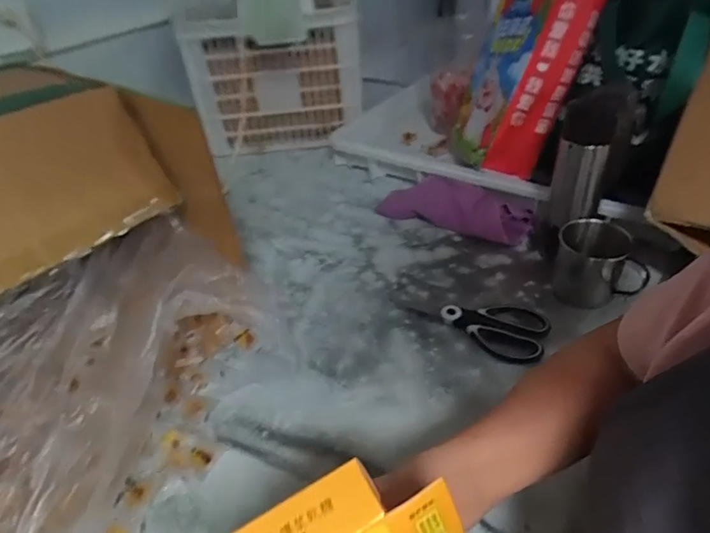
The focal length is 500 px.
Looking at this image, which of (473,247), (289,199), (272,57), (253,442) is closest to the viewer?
(253,442)

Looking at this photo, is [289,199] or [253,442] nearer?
[253,442]

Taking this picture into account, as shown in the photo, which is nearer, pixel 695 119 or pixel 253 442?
pixel 253 442

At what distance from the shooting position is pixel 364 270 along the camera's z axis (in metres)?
0.715

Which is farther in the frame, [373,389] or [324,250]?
[324,250]

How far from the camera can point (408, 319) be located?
627 millimetres

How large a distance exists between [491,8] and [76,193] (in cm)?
112.4

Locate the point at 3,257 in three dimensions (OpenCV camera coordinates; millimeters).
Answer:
(-337, -8, 477)

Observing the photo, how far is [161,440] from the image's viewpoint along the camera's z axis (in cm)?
50.9

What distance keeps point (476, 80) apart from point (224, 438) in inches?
24.42

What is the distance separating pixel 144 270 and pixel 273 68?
24.45 inches

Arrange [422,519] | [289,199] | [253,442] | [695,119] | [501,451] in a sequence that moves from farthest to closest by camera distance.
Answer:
1. [289,199]
2. [695,119]
3. [253,442]
4. [501,451]
5. [422,519]

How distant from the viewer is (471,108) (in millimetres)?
796

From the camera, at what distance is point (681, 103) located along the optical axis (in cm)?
57.5

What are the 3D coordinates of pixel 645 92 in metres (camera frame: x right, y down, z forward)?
(0.371, -0.222, 0.635)

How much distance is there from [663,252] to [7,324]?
2.660 feet

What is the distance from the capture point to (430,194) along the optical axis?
2.652 ft

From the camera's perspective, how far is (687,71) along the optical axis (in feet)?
1.861

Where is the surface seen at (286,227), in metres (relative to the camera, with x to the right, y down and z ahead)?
(-0.117, -0.067, 0.851)

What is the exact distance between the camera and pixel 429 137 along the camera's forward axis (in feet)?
3.158

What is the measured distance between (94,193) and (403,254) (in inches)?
16.24

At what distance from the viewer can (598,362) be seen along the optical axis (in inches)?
14.92

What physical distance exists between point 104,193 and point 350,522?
1.620ft
